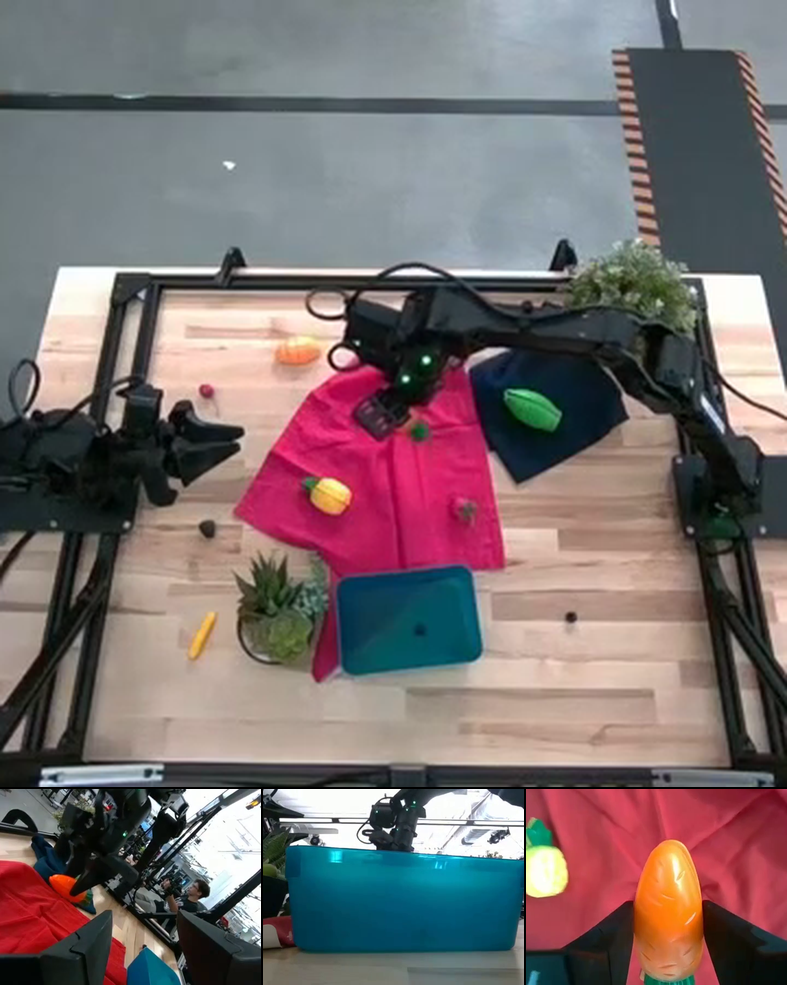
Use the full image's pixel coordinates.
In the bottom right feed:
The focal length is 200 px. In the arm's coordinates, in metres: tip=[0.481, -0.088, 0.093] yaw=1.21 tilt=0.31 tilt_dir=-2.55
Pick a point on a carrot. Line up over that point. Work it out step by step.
Carrot: pixel (667, 908)
Where the gripper would land: (670, 908)
Gap right in the picture ~ 0.002 m
Gap up in the picture ~ 0.008 m
Picture right, in the arm's axes = (cos(yaw), sin(yaw)) = (cos(1.21), sin(1.21)) = (0.353, 0.936)
Picture up, in the arm's axes = (-sin(yaw), cos(yaw)) = (-0.936, 0.353)
Move = gap right * picture right + gap up * picture up = 0.002 * (0.353, 0.936) + 0.008 * (-0.936, 0.353) = (-0.007, 0.005) m
New position = tip + move = (0.481, -0.088) + (-0.007, 0.005) = (0.474, -0.083) m
Length of the move = sqrt((-0.007)**2 + 0.005**2) = 0.009 m
Lined up before the move (within 0.02 m)? 0.009 < 0.02, so yes
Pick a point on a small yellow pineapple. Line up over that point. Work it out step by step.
Small yellow pineapple: pixel (540, 870)
Where the gripper would land: (670, 908)
Gap right in the picture ~ -0.131 m
Gap up in the picture ~ 0.009 m
Picture right, in the arm's axes = (cos(yaw), sin(yaw)) = (cos(1.21), sin(1.21)) = (0.353, 0.936)
Picture up, in the arm's axes = (-sin(yaw), cos(yaw)) = (-0.936, 0.353)
Move = gap right * picture right + gap up * picture up = -0.131 * (0.353, 0.936) + 0.009 * (-0.936, 0.353) = (-0.055, -0.119) m
New position = tip + move = (0.481, -0.088) + (-0.055, -0.119) = (0.426, -0.207) m
Length of the move = sqrt((-0.055)**2 + (-0.119)**2) = 0.131 m
Lined up before the move (within 0.02 m)? 0.131 >= 0.02, so no
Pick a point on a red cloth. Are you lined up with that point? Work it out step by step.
Red cloth: pixel (770, 832)
Where the gripper would land: (670, 908)
Gap right in the picture ~ 0.071 m
Gap up in the picture ~ 0.045 m
Picture right, in the arm's axes = (cos(yaw), sin(yaw)) = (cos(1.21), sin(1.21)) = (0.353, 0.936)
Picture up, in the arm's axes = (-sin(yaw), cos(yaw)) = (-0.936, 0.353)
Move = gap right * picture right + gap up * picture up = 0.071 * (0.353, 0.936) + 0.045 * (-0.936, 0.353) = (-0.017, 0.082) m
New position = tip + move = (0.481, -0.088) + (-0.017, 0.082) = (0.464, -0.006) m
Length of the move = sqrt((-0.017)**2 + 0.082**2) = 0.084 m
Lined up (within 0.02 m)? 0.084 >= 0.02, so no
